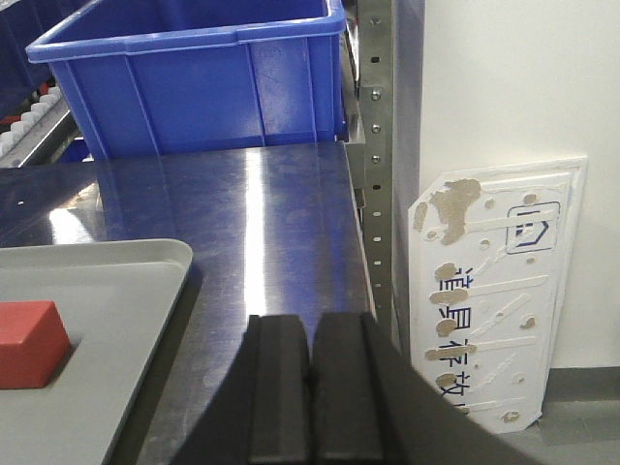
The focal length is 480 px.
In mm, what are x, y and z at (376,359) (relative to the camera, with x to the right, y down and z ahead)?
(12, 27, 90)

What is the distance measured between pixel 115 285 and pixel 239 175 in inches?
8.37

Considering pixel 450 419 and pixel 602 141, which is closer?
pixel 450 419

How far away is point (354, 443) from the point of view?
0.07m

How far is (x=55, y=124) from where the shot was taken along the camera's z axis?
756 mm

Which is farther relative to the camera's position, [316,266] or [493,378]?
[493,378]

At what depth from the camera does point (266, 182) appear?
0.51 meters

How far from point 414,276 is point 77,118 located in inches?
24.86

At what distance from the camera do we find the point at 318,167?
0.54m

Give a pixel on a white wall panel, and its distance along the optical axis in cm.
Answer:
(499, 291), 95.1 cm

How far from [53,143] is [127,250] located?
461 mm

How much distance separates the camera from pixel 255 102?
1.910 ft

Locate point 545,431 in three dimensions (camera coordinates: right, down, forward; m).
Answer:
(0.546, 0.501, 1.128)

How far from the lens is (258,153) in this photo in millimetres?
586

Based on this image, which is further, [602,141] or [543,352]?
[543,352]

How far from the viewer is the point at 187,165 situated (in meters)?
0.58

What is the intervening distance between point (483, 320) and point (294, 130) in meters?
0.61

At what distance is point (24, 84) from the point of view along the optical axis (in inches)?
33.92
